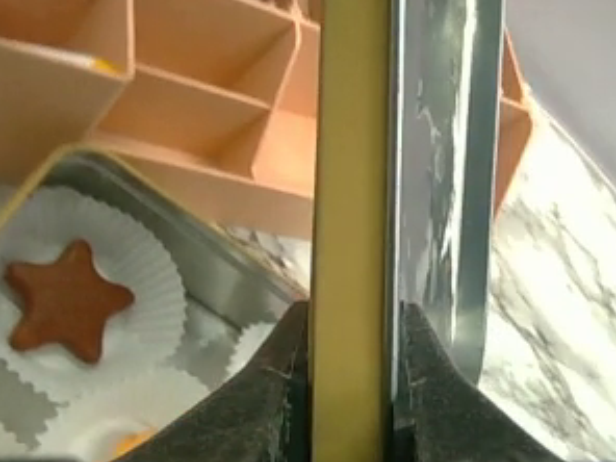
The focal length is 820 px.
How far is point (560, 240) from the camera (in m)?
0.600
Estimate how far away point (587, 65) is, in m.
0.654
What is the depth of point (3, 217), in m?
0.274
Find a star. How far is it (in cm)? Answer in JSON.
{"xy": [69, 302], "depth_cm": 31.7}
